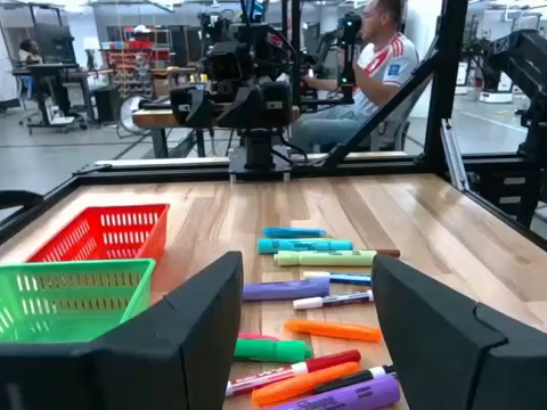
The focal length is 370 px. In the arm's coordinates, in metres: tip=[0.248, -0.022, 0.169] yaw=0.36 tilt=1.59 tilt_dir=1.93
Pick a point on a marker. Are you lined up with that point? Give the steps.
Marker: at (245, 385)
Where the gripper would land if lowered straight down: below the image
Error right in the image ≈ -0.042 m
Error up in the image ≈ 0.125 m
Image right, in the arm's axes = (cos(yaw), sin(yaw)) = (cos(0.36), sin(0.36)) = (0.936, 0.352)
Image up, in the arm's axes = (-sin(yaw), cos(yaw)) = (-0.352, 0.936)
Move = error right * image right + error up * image up = -0.042 * (0.936, 0.352) + 0.125 * (-0.352, 0.936) = (-0.083, 0.102) m
Goal = tip + move = (0.248, -0.022) + (-0.083, 0.102) = (0.165, 0.080) m
Distance to move = sqrt((-0.083)^2 + 0.102^2) = 0.132 m
Lined up (within 0.02 m)? 0.132 >= 0.02, so no
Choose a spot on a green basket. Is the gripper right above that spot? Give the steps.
Green basket: at (57, 302)
Where the gripper would land if lowered straight down: below the image
Error right in the image ≈ -0.231 m
Error up in the image ≈ 0.211 m
Image right, in the arm's axes = (cos(yaw), sin(yaw)) = (cos(0.36), sin(0.36)) = (0.936, 0.352)
Image up, in the arm's axes = (-sin(yaw), cos(yaw)) = (-0.352, 0.936)
Move = error right * image right + error up * image up = -0.231 * (0.936, 0.352) + 0.211 * (-0.352, 0.936) = (-0.290, 0.116) m
Goal = tip + move = (0.248, -0.022) + (-0.290, 0.116) = (-0.042, 0.094) m
Distance to move = sqrt((-0.290)^2 + 0.116^2) = 0.312 m
Lined up (within 0.02 m)? 0.312 >= 0.02, so no
